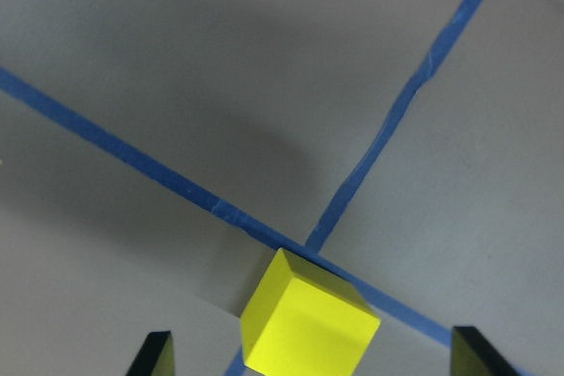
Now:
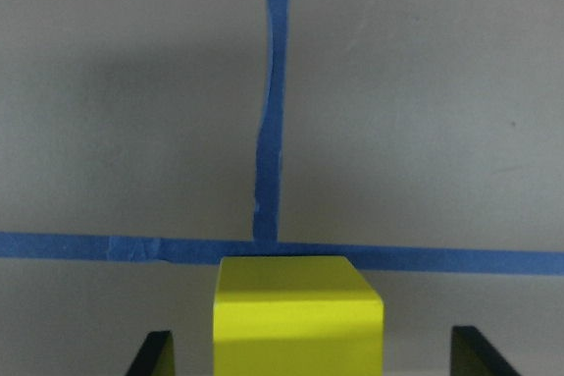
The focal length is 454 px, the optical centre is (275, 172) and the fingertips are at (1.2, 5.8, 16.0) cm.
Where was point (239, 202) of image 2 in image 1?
[309, 219]
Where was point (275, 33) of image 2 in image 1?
[384, 132]
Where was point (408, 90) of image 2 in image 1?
[441, 205]
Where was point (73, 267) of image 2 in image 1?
[186, 205]
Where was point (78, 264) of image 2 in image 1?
[191, 205]
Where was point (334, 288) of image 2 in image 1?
[354, 301]
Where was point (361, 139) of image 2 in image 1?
[399, 220]
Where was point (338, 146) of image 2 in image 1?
[384, 217]
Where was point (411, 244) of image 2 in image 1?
[395, 297]
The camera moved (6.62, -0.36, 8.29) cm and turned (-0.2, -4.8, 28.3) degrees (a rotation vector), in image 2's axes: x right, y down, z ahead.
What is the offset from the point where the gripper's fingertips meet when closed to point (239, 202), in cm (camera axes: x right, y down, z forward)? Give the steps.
Same point in image 1: (309, 219)
Lens distortion: small
With the camera's turn undone = (309, 219) rotated by (0.2, 4.8, -28.3) degrees = (364, 187)
Parallax in x = 364 - 239 = 125 px
Pixels from centre = 364 - 275 = 89 px
Depth = (focal length * move right - pixels from centre * move ahead) / parallax = (454 * 6.62 - 89 * 8.29) / 125 = (3005.48 - 737.81) / 125 = 2267.67 / 125 = 18.1 cm
Right of the camera = (x - centre x) * depth / focal length = (239 - 275) * 18.1 / 454 = -1.4 cm
Down from the camera = (y - centre y) * depth / focal length = (202 - 172) * 18.1 / 454 = 1.2 cm
Offset = (right, down, depth) - fingertips = (-1.4, 1.2, 18.1) - (1.2, 5.8, 16.0) = (-2.6, -4.6, 2.1) cm
Is that point where the fingertips would close? no
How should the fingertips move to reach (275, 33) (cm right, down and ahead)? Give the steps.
Same point in image 1: (384, 132)
Lens distortion: small
With the camera's turn undone = (384, 132) rotated by (0.2, 4.8, -28.3) degrees = (390, 72)
Parallax in x = 390 - 275 = 115 px
Pixels from centre = 390 - 275 = 115 px
Depth = (focal length * move right - pixels from centre * move ahead) / parallax = (454 * 6.62 - 115 * 8.29) / 115 = (3005.48 - 953.35) / 115 = 2052.13 / 115 = 17.8 cm
Right of the camera = (x - centre x) * depth / focal length = (275 - 275) * 17.8 / 454 = 0.0 cm
Down from the camera = (y - centre y) * depth / focal length = (33 - 172) * 17.8 / 454 = -5.4 cm
Offset = (right, down, depth) - fingertips = (0.0, -5.4, 17.8) - (1.2, 5.8, 16.0) = (-1.2, -11.2, 1.8) cm
Is that point where the fingertips would close? no
